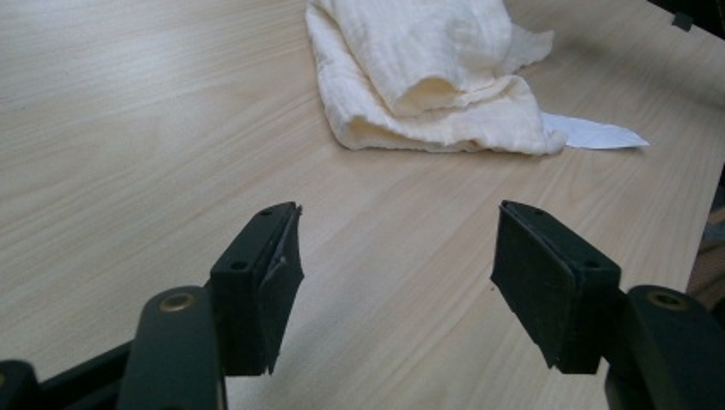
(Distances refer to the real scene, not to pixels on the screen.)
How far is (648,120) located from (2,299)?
0.403 metres

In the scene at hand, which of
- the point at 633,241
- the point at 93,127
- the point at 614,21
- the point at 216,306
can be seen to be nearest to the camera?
the point at 216,306

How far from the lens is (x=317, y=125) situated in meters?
0.211

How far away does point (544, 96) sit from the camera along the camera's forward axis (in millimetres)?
279

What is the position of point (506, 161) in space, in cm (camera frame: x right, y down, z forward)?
(8.8, -2.7, 22.7)

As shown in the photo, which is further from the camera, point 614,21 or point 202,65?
point 614,21

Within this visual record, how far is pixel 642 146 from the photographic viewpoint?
10.40 inches

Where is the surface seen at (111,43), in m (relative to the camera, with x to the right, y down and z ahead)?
(-0.147, -0.095, 0.216)

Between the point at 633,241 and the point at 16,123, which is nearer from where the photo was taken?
the point at 16,123

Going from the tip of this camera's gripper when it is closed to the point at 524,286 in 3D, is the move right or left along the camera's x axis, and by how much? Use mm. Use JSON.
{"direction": "right", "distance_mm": 28}

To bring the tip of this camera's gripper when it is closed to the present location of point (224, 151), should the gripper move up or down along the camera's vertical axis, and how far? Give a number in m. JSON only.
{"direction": "up", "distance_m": 0.035}

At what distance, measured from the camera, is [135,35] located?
22.5 centimetres

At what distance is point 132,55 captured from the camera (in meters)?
0.214

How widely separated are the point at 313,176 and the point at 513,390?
131 mm

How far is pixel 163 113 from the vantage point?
7.63 inches

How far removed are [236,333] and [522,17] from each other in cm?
39.2

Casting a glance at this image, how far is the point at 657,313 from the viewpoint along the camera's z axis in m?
0.061

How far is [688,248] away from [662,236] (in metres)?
0.016

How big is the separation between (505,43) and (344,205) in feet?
0.511

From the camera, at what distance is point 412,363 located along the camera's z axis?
14.9 centimetres

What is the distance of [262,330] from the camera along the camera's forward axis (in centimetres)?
6.9

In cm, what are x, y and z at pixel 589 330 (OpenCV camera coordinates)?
(4.3, 2.4, 7.0)

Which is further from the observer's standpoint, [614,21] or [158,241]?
[614,21]

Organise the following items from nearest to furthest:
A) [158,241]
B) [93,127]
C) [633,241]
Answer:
[158,241]
[93,127]
[633,241]

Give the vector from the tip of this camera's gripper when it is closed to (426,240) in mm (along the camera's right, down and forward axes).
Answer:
(22, 10, 69)

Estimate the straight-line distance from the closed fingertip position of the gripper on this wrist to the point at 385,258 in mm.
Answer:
61

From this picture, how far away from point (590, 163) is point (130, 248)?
266mm
